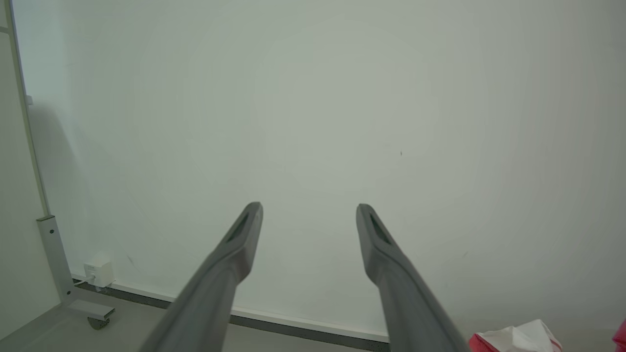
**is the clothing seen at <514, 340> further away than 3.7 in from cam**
Yes

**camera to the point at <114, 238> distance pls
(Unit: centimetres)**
About 83.5 cm

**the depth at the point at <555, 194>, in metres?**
About 0.501 m

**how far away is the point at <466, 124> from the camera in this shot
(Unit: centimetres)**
About 51.2 cm

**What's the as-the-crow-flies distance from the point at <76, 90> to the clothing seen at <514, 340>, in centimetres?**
About 118.2 cm

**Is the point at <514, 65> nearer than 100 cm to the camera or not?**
Yes

